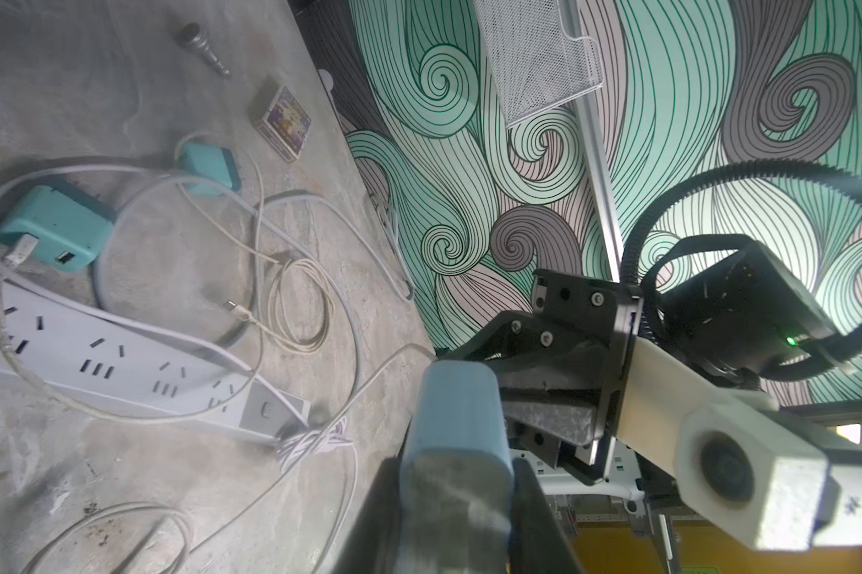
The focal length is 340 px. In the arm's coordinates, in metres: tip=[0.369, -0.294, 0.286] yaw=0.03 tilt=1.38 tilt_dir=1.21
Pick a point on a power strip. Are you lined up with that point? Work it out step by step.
Power strip: at (121, 371)
Spot straight below the gripper: (11, 519)
Offset right in the image ≈ 0.000 m
Offset up in the image ≈ 0.079 m
Image right, in the arm's axes = (cos(yaw), sin(yaw)) = (cos(0.03), sin(0.03)) = (1.000, 0.030)
Image up, in the arm's axes = (-sin(yaw), cos(yaw)) = (-0.030, 1.000)
Move = offset right * image right + offset up * image up = 0.000 * (1.000, 0.030) + 0.079 * (-0.030, 1.000) = (-0.002, 0.079) m
New position = tip + move = (0.369, -0.294) + (-0.002, 0.079) = (0.367, -0.215) m
Distance to move = sqrt((-0.002)^2 + 0.079^2) = 0.079 m
Lined up (within 0.02 m)? 0.079 >= 0.02, so no
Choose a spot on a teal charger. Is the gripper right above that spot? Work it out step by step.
Teal charger: at (58, 214)
Spot straight below the gripper: (11, 519)
Offset right in the image ≈ -0.077 m (measured parallel to the ground, though from here the point appears right of the landing spot)
Offset up in the image ≈ 0.150 m
Image right, in the arm's axes = (cos(yaw), sin(yaw)) = (cos(0.03), sin(0.03)) = (1.000, 0.030)
Image up, in the arm's axes = (-sin(yaw), cos(yaw)) = (-0.030, 1.000)
Move = offset right * image right + offset up * image up = -0.077 * (1.000, 0.030) + 0.150 * (-0.030, 1.000) = (-0.082, 0.148) m
New position = tip + move = (0.369, -0.294) + (-0.082, 0.148) = (0.287, -0.146) m
Distance to move = sqrt((-0.082)^2 + 0.148^2) = 0.169 m
Lined up (within 0.02 m)? 0.169 >= 0.02, so no
